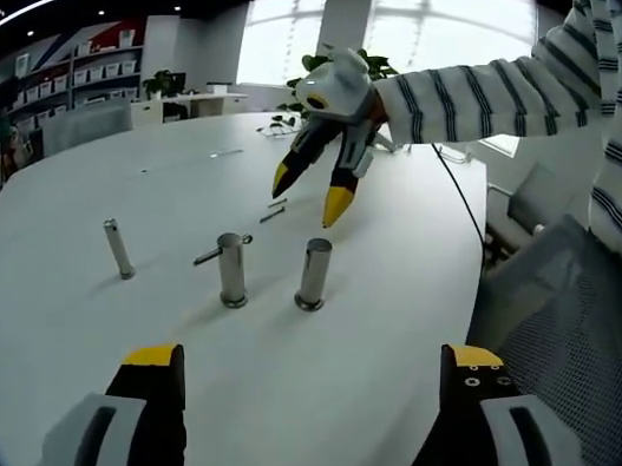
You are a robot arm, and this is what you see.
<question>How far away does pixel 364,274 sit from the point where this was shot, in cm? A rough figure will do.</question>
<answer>27 cm.</answer>
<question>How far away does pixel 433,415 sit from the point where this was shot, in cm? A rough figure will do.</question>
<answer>14 cm.</answer>
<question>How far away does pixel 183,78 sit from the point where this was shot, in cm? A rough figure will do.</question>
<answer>275 cm.</answer>
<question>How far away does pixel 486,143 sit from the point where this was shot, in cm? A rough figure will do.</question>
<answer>183 cm.</answer>
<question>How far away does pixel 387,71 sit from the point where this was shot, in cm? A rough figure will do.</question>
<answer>69 cm.</answer>
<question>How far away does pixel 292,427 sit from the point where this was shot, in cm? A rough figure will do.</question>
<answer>13 cm.</answer>
